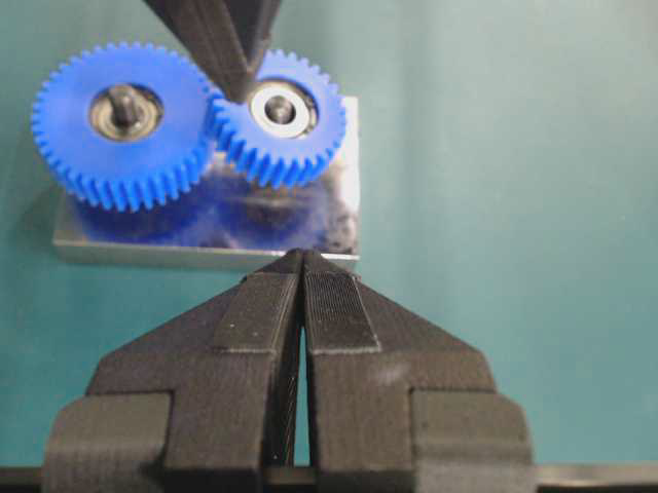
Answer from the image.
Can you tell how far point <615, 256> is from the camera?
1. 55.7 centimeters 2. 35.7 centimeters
2
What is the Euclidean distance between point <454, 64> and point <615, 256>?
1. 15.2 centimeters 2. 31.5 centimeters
1
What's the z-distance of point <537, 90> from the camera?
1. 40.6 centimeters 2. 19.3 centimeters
1
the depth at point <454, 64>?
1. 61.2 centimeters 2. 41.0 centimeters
2
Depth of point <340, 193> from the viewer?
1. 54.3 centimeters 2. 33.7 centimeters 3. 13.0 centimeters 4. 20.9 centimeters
2
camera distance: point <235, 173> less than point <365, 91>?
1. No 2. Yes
2
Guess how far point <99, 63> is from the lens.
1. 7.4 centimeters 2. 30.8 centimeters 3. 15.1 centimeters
2
